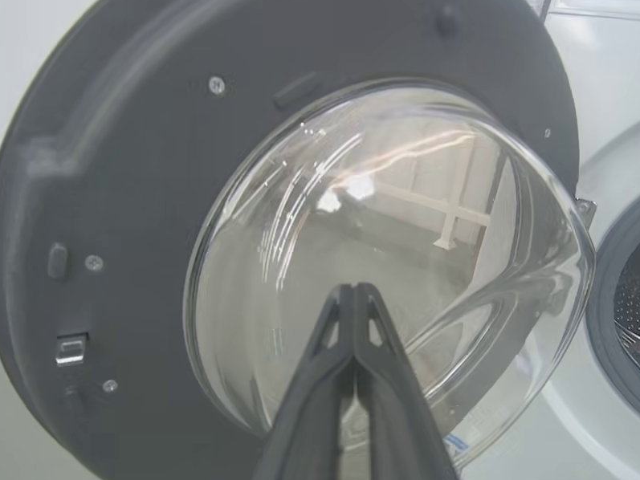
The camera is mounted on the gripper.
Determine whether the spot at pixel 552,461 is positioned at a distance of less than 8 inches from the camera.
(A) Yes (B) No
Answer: B
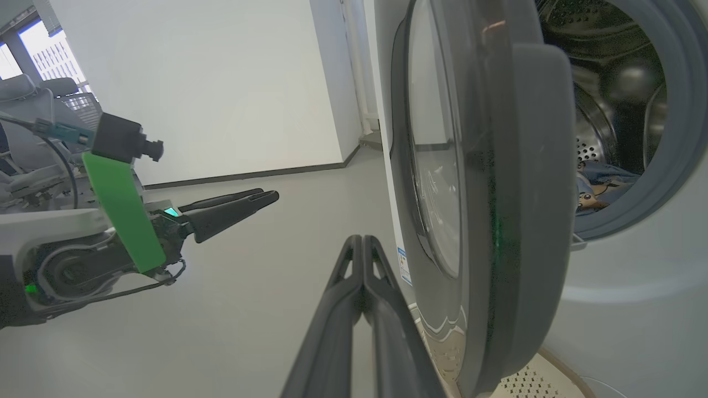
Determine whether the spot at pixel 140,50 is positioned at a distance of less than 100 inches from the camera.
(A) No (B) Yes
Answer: B
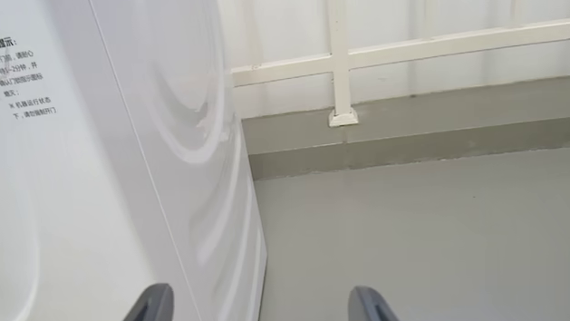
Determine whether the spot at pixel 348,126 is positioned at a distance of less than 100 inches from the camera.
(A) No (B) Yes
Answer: B
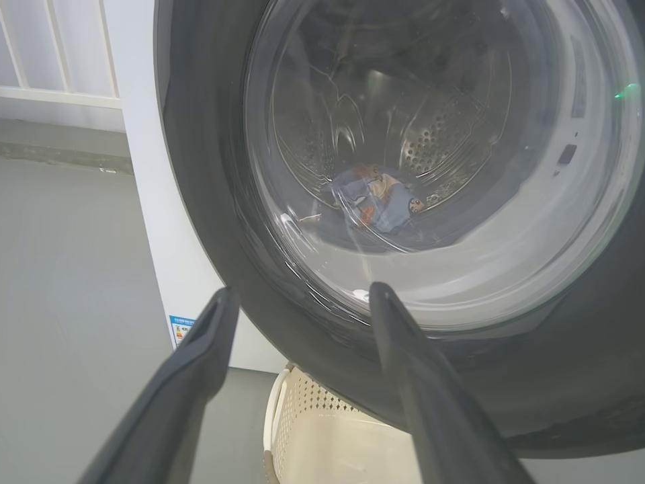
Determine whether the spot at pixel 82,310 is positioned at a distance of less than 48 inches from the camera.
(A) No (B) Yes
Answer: B
